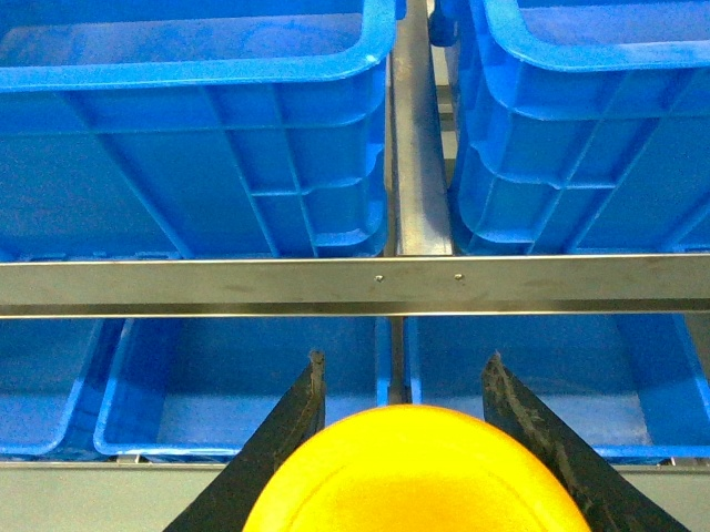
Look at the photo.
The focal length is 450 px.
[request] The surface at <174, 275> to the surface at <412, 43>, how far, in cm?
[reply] 29.0
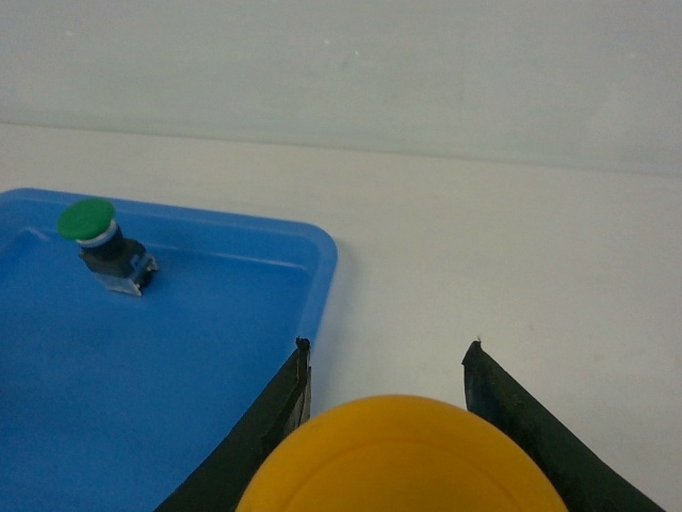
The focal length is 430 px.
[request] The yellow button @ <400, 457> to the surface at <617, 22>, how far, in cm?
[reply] 43.4
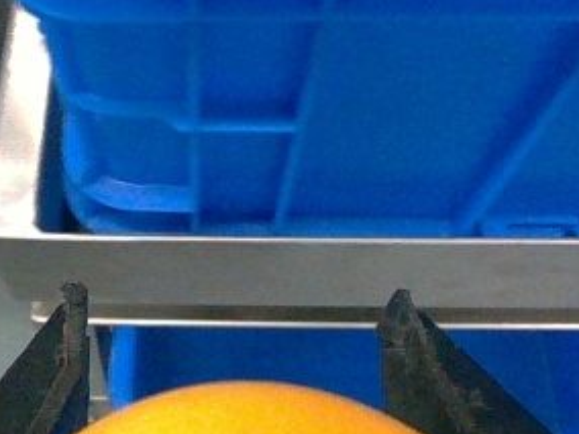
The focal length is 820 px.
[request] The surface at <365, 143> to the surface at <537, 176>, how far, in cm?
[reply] 5.8
